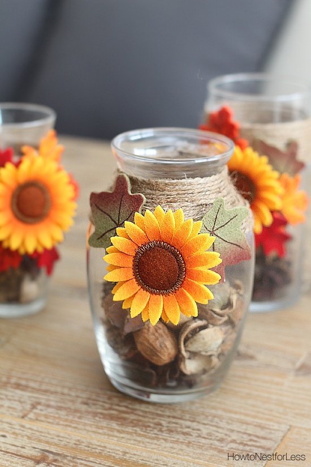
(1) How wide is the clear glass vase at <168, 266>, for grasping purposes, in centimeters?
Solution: Around 10.0 cm, I'd say.
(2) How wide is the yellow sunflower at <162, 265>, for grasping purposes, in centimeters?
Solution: Around 6.7 cm, I'd say.
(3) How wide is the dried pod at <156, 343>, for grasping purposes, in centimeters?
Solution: Around 2.2 cm, I'd say.
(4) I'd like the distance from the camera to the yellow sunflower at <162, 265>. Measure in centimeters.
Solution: It's roughly 50.5 cm from the lens.
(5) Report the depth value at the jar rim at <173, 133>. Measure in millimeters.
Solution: The depth is 576 mm.
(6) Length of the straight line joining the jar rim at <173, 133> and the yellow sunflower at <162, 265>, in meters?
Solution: I'd say 0.111 m.
